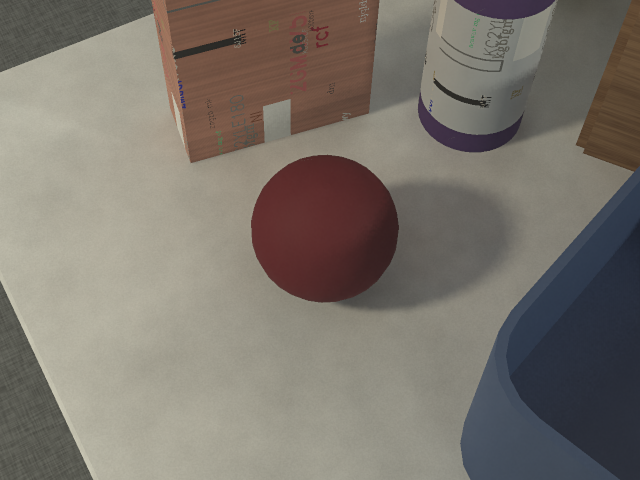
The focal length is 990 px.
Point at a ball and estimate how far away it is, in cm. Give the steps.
Position in the image: (324, 228)
Edges: (251, 229), (398, 229)
Size in the image = 398 − 251 = 147 px
Real size ≈ 6.4 cm
Distance from the camera = focal length × real size / size in the image = 990 × 6.4 / 147 = 43.1 cm
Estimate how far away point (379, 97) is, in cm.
53.1
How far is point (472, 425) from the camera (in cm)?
39.9
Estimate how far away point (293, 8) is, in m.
0.439
